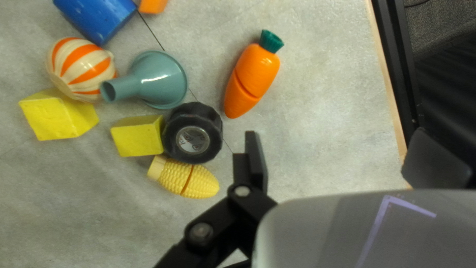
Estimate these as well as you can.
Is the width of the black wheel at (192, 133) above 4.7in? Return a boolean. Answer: False
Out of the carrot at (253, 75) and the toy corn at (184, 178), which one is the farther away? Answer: The toy corn.
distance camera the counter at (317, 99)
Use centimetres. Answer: Approx. 26.1cm.
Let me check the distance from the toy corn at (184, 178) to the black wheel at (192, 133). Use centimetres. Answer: Approx. 5.1cm.
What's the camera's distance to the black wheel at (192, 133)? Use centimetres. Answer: Approx. 24.4cm.
